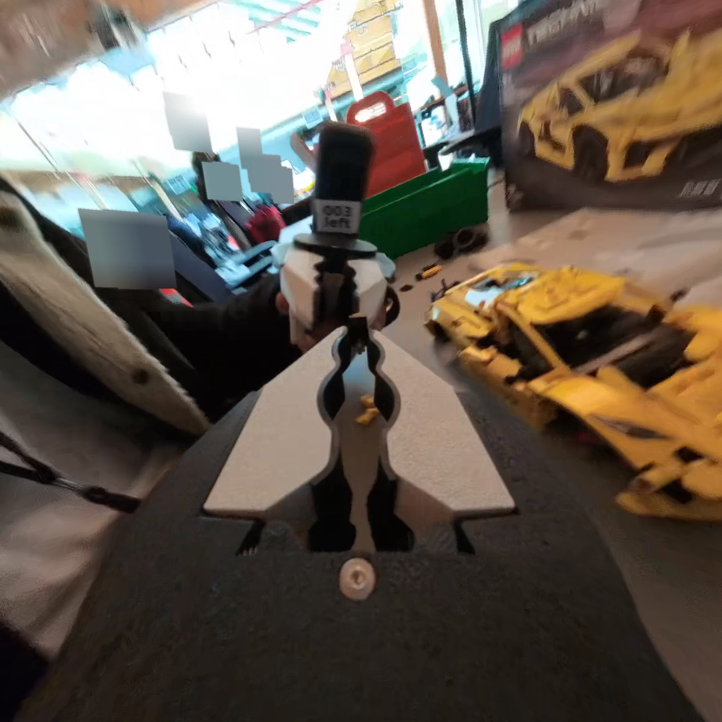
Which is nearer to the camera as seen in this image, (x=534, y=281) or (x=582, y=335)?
(x=582, y=335)

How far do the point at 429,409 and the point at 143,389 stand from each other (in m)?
0.290

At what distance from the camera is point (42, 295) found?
0.240 metres

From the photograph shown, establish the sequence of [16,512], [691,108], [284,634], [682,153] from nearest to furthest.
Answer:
[284,634]
[16,512]
[691,108]
[682,153]

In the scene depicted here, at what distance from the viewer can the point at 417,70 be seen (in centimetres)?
472.8

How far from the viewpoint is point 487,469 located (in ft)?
0.233

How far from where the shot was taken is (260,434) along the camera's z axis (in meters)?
0.081

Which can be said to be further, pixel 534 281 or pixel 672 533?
pixel 534 281

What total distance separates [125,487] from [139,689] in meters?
0.283

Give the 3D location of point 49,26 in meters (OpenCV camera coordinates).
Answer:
(-3.177, -3.413, 3.256)

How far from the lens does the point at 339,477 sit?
248mm

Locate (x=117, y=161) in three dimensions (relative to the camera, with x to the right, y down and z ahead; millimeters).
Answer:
(-3596, -2942, 4680)

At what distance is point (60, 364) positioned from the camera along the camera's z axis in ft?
0.828

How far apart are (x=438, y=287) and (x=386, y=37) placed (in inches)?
250.37

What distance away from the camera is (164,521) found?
62mm

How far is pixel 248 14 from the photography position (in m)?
4.271

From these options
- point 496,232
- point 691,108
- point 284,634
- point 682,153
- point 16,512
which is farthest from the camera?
point 496,232

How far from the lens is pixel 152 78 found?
411.8 cm

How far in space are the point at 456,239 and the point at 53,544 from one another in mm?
586

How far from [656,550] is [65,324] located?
0.400 meters

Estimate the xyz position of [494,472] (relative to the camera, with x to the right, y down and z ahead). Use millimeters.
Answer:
(31, 25, 70)

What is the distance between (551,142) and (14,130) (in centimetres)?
623.9

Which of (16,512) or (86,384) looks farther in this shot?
(86,384)
